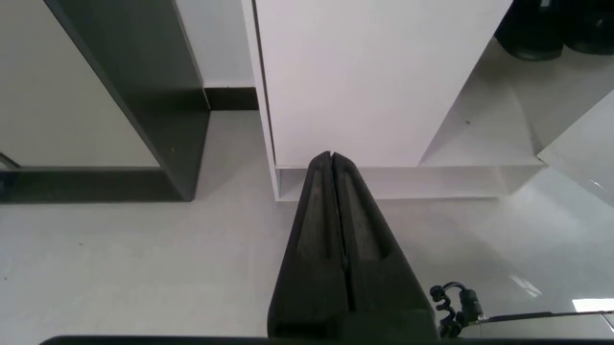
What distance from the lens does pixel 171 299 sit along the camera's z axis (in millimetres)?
521

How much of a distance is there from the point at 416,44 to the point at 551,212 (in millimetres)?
511

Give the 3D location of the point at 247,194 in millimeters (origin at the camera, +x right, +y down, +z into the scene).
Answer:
(-112, 29, 617)

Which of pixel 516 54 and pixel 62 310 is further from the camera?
pixel 62 310

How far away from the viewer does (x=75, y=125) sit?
15.80 inches

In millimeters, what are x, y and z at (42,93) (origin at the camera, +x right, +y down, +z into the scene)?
(-299, -98, 356)

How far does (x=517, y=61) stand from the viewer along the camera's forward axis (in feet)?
1.823

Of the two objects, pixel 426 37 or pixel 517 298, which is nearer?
pixel 426 37

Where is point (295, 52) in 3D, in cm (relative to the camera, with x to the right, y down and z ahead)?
(-1.0, -12.7, 31.5)

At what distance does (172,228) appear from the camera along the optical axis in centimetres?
58.0

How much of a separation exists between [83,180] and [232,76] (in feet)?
1.140

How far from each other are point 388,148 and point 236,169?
322mm

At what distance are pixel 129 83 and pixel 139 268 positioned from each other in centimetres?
32.5

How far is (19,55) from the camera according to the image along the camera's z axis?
1.026 ft

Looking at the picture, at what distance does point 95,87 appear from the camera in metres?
0.349

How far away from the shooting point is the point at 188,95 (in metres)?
0.579

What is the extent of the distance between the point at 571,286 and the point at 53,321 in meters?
0.865

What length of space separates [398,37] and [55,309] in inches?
25.43

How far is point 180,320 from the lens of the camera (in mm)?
505

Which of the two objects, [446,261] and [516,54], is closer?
[516,54]

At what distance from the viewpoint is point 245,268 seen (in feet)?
1.794
